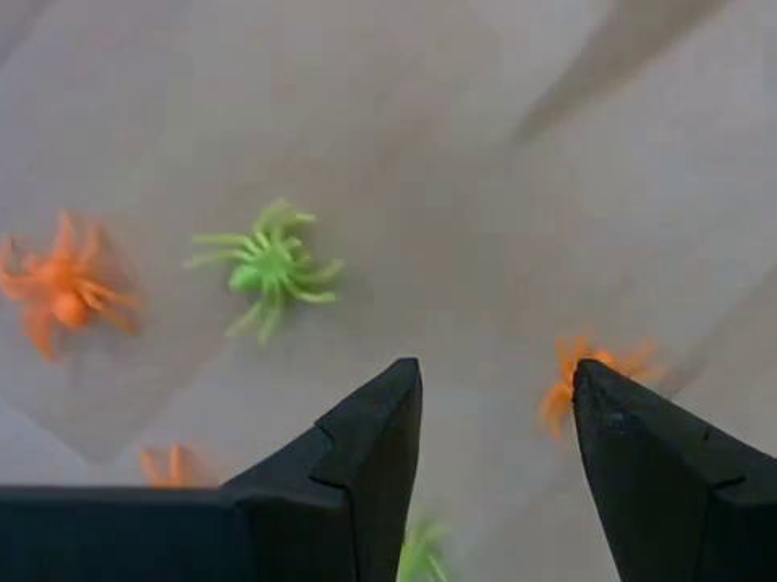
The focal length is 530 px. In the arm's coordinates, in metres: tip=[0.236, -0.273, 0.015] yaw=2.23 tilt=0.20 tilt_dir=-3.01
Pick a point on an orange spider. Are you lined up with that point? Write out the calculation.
Orange spider: pixel (57, 290)
Where the gripper would land: (485, 352)
Error right in the image ≈ -0.103 m
Error up in the image ≈ 0.018 m
Image right, in the arm's axes = (cos(yaw), sin(yaw)) = (cos(2.23), sin(2.23)) = (-0.612, 0.790)
Image up, in the arm's axes = (-sin(yaw), cos(yaw)) = (-0.790, -0.612)
Move = error right · image right + error up · image up = -0.103 · (-0.612, 0.790) + 0.018 · (-0.790, -0.612) = (0.049, -0.092) m
Goal = tip + move = (0.236, -0.273) + (0.049, -0.092) = (0.285, -0.365) m
Distance to move = √(0.049² + (-0.092)²) = 0.104 m
Lined up (within 0.02 m)? 0.104 ≥ 0.02, so no
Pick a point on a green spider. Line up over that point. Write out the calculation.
Green spider: pixel (277, 272)
Where the gripper would land: (485, 352)
Error right in the image ≈ -0.050 m
Error up in the image ≈ 0.021 m
Image right, in the arm's axes = (cos(yaw), sin(yaw)) = (cos(2.23), sin(2.23)) = (-0.612, 0.790)
Image up, in the arm's axes = (-sin(yaw), cos(yaw)) = (-0.790, -0.612)
Move = error right · image right + error up · image up = -0.050 · (-0.612, 0.790) + 0.021 · (-0.790, -0.612) = (0.014, -0.052) m
Goal = tip + move = (0.236, -0.273) + (0.014, -0.052) = (0.250, -0.325) m
Distance to move = √(0.014² + (-0.052)²) = 0.054 m
Lined up already (within 0.02 m)? 0.054 ≥ 0.02, so no
